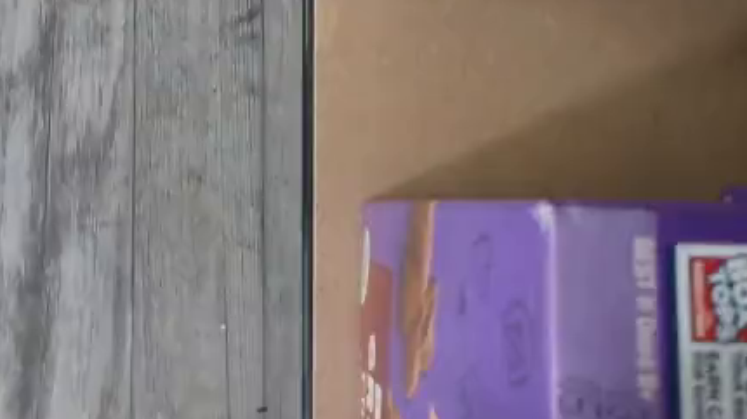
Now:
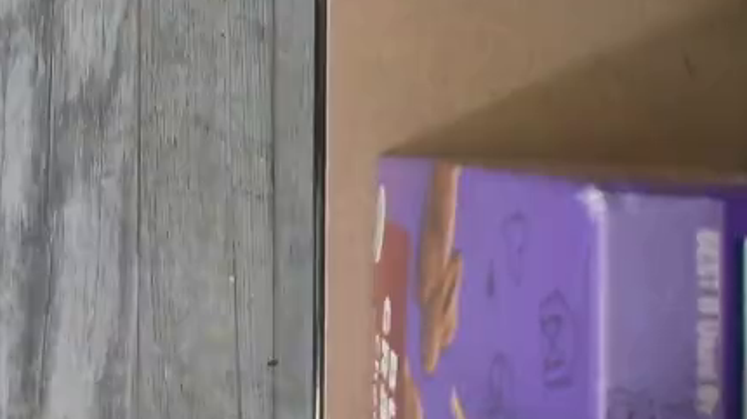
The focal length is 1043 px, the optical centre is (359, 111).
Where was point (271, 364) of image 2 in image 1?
[262, 410]
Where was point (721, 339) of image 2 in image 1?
[658, 333]
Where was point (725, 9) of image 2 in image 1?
[689, 62]
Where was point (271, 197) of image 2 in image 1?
[261, 246]
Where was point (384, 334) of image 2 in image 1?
[370, 370]
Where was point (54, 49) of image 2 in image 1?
[53, 105]
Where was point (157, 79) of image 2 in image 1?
[151, 133]
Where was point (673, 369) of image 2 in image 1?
[616, 360]
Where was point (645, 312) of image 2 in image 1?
[591, 310]
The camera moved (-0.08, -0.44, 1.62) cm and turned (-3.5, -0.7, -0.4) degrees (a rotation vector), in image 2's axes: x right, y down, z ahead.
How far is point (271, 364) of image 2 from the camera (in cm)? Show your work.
In image 1: (262, 410)
Lens distortion: small
Corrected for the turn = (262, 410) rotated by (3.5, 0.7, 0.4) degrees = (274, 341)
Disparity in y = 341 - 364 = -23 px
Pixels from centre = 341 - 111 = 230 px
Depth = (focal length · move down - pixels from centre · move ahead) / disparity = (1043 · (-0.44) - 230 · 1.62) / (-23) = (-458.92 - 372.6) / (-23) = -831.52 / (-23) = 36.2 cm
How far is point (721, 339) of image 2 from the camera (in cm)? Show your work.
In image 1: (658, 333)
Lens distortion: small
Corrected for the turn = (658, 333) rotated by (3.5, 0.7, 0.4) degrees = (667, 270)
Disparity in y = 270 - 339 = -69 px
Pixels from centre = 270 - 111 = 159 px
Depth = (focal length · move down - pixels from centre · move ahead) / disparity = (1043 · (-0.44) - 159 · 1.62) / (-69) = (-458.92 - 257.58) / (-69) = -716.5 / (-69) = 10.4 cm
